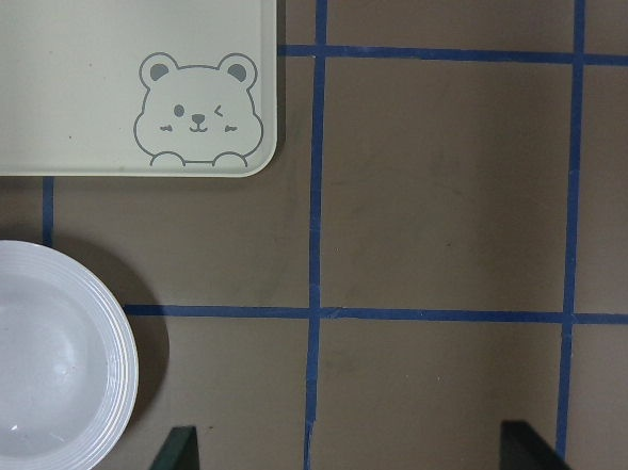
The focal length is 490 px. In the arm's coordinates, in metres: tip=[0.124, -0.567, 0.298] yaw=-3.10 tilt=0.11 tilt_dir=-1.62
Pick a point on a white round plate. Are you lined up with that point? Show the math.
White round plate: at (42, 367)
Going straight down, the gripper lands at: (321, 323)
Offset right in the picture ≈ -0.253 m
Offset up in the picture ≈ -0.035 m
Picture right, in the arm's axes = (cos(yaw), sin(yaw)) = (cos(-3.10), sin(-3.10)) = (-0.999, -0.042)
Picture up, in the arm's axes = (-sin(yaw), cos(yaw)) = (0.042, -0.999)
Move = offset right × picture right + offset up × picture up = -0.253 × (-0.999, -0.042) + (-0.035) × (0.042, -0.999) = (0.251, 0.046) m
Goal = tip + move = (0.124, -0.567) + (0.251, 0.046) = (0.375, -0.521) m
Distance to move = √(0.251² + 0.046²) = 0.255 m
Lined up (within 0.02 m)? 0.255 ≥ 0.02, so no
